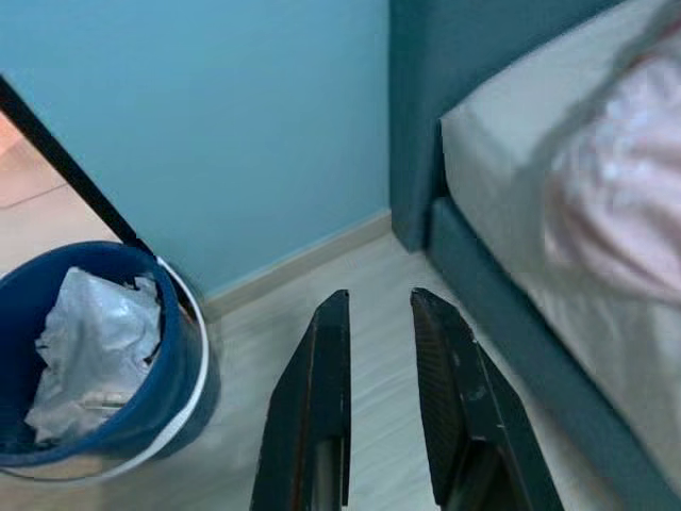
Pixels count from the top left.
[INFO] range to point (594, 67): 524 mm
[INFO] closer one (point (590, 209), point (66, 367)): point (590, 209)
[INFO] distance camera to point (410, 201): 714 mm
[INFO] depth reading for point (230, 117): 555 mm
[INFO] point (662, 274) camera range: 326 mm
